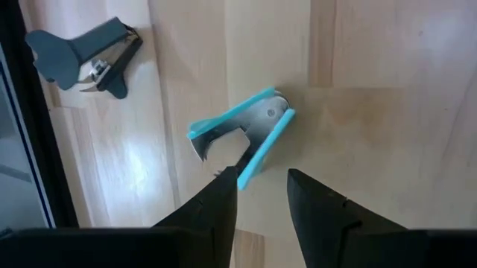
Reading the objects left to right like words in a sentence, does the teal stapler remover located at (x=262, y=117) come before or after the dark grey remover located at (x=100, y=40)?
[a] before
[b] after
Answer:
b
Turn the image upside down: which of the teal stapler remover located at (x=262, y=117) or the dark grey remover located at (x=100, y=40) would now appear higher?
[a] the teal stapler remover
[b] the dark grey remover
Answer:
a
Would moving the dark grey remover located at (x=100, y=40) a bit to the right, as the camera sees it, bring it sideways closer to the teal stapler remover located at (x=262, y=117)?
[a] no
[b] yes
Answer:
b
